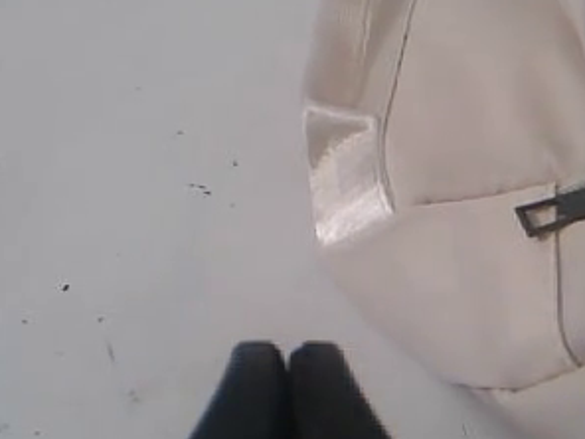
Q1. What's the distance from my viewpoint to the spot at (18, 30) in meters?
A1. 0.378 metres

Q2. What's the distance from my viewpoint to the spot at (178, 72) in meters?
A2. 0.359 metres

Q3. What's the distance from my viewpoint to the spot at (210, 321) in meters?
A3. 0.284 metres

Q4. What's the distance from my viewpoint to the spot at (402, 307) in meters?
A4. 0.268 metres

